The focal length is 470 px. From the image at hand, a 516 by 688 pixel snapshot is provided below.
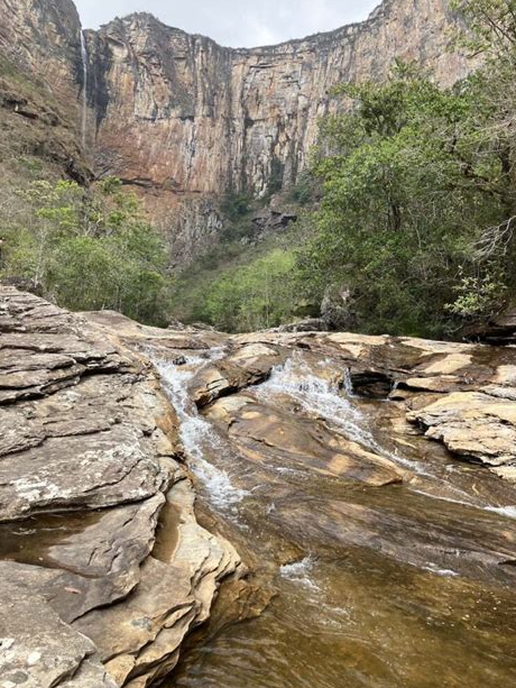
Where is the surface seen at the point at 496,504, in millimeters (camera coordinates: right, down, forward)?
(4108, 2765, 8095)

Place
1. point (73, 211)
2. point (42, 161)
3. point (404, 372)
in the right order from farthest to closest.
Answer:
point (42, 161), point (73, 211), point (404, 372)

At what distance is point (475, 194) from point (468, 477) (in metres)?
13.5

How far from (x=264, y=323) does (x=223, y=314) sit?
27.2 ft

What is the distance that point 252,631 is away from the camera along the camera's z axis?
4.48 metres

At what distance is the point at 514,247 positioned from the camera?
16.3 m

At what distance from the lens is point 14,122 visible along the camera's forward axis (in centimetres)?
5602

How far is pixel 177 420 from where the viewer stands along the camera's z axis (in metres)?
10.3

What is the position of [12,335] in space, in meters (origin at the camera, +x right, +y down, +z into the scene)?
(-5.27, -0.19, 10.20)

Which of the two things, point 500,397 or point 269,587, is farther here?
point 500,397

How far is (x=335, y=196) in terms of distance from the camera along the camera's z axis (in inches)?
831

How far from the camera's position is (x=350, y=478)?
8.59 metres

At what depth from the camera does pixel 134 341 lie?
16.0 metres

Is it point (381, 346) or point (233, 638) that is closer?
point (233, 638)

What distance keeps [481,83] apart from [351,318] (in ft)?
37.0

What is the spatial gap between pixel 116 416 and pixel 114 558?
364 cm

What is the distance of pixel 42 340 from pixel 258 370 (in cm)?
614

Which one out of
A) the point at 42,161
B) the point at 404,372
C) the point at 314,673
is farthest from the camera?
the point at 42,161

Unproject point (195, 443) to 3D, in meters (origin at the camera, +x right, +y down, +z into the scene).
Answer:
(-1.26, 2.03, 9.58)

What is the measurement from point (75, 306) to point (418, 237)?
75.6 feet

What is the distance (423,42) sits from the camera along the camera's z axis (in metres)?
77.5

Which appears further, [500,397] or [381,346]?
[381,346]

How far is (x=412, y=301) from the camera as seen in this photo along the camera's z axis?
67.1 feet
